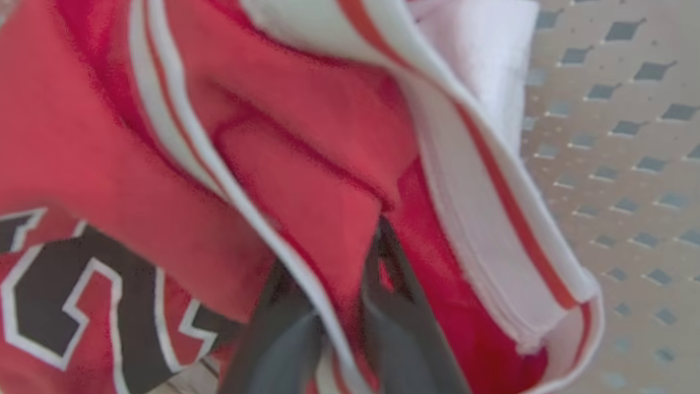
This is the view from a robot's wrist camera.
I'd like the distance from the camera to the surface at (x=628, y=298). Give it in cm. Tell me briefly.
Measured from the camera, the surface at (x=628, y=298) is 15.2 cm away.
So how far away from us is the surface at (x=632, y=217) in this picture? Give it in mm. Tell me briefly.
The z-distance from the camera to the surface at (x=632, y=217) is 139 mm.
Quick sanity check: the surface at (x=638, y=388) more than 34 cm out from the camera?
nope
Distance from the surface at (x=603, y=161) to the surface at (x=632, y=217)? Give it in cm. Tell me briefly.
Measured point to point, the surface at (x=632, y=217) and the surface at (x=603, y=161) are 1.8 cm apart.
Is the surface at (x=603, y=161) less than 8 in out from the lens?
yep
